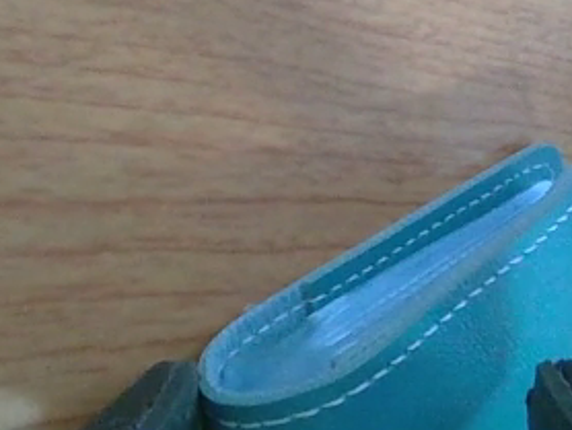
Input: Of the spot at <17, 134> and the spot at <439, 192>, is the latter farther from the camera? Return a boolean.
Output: true
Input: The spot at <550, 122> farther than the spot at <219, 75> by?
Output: 0.043 metres
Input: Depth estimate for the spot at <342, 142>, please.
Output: 0.113 metres
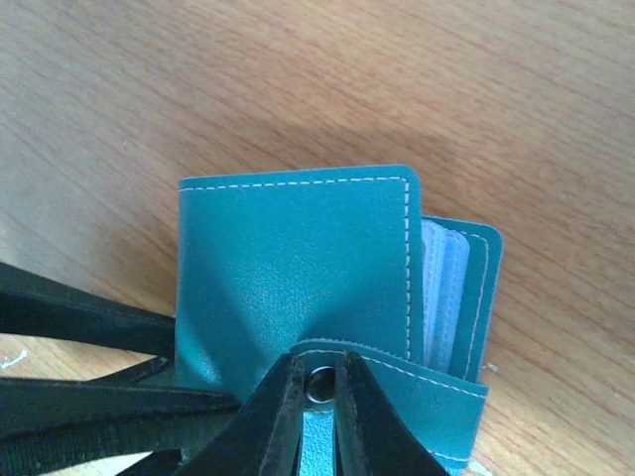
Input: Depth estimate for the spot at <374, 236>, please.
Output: 0.092 metres
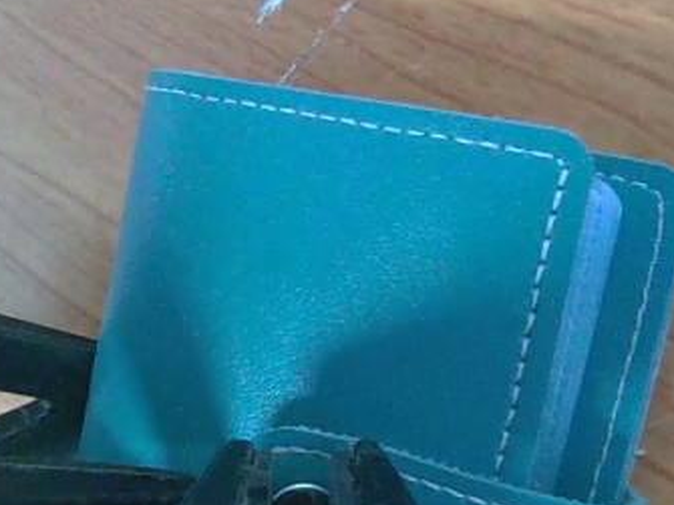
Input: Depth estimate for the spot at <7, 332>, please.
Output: 0.123 metres
